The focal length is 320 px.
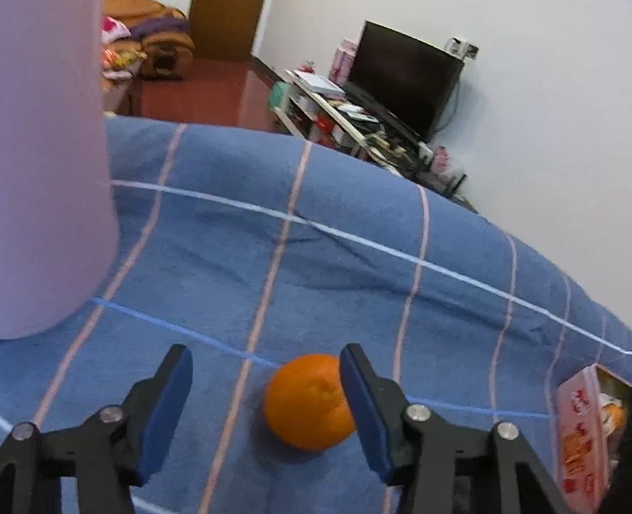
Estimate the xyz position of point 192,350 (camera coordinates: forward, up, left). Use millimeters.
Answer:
(150, -48, 62)

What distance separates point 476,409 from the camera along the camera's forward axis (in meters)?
0.184

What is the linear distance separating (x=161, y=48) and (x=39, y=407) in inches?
118.10

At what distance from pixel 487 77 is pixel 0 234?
1.600 m

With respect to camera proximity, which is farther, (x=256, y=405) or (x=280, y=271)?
(x=280, y=271)

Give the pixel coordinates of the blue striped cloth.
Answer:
[328,252]

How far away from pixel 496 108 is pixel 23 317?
1.542 metres

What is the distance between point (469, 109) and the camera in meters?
1.250

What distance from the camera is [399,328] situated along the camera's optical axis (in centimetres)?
19.8

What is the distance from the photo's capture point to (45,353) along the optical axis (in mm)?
114

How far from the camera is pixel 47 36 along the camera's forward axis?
0.060 m

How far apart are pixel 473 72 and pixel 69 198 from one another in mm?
1605

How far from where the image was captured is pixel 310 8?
2.282 metres

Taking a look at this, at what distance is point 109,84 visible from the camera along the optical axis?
1101 millimetres

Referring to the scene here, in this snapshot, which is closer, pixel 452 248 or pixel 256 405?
pixel 256 405

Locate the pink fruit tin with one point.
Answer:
(581,441)

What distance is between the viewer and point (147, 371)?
5.23 inches

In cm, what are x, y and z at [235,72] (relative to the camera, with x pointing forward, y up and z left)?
(310.0, 208.7, 82.0)

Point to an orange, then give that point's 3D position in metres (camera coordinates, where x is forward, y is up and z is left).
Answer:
[309, 402], at (0.123, -0.060, 0.001)
